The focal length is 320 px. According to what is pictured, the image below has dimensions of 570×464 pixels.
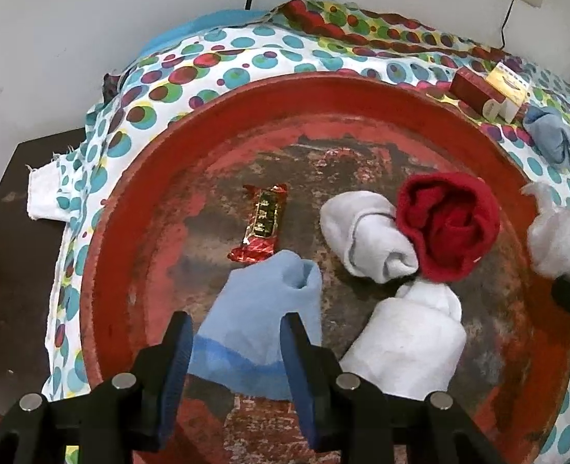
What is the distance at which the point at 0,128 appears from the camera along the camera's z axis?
0.417 m

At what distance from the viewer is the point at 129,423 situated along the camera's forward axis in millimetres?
60

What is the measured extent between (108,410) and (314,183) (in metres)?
0.199

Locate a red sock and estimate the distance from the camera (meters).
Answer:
(447,230), 0.145 meters

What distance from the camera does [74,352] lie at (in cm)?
16.2

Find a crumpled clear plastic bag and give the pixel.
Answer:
(566, 240)

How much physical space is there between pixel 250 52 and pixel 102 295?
25.6 centimetres

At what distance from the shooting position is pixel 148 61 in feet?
0.930

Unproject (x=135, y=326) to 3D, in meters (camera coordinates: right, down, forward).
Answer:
(-0.091, 0.059, 0.173)

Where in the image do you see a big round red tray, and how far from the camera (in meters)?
(148, 209), 0.202 meters

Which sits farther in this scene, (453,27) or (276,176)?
(453,27)

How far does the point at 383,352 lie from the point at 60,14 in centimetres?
51.9

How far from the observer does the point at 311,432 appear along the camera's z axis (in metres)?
0.070

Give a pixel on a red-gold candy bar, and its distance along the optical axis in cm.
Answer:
[261, 221], 18.9 cm

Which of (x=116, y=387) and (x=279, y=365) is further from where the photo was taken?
(x=279, y=365)

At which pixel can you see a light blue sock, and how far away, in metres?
(261, 318), 0.143 metres

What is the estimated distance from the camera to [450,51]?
34.4 cm

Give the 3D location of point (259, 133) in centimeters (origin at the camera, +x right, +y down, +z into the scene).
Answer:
(-1.9, -8.0, 25.1)

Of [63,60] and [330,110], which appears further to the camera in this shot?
[63,60]

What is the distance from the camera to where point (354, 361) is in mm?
146

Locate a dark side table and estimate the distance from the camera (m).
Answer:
[17, 240], 0.353 m

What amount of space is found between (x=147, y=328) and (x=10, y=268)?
349mm

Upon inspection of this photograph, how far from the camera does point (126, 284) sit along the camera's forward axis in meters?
0.181
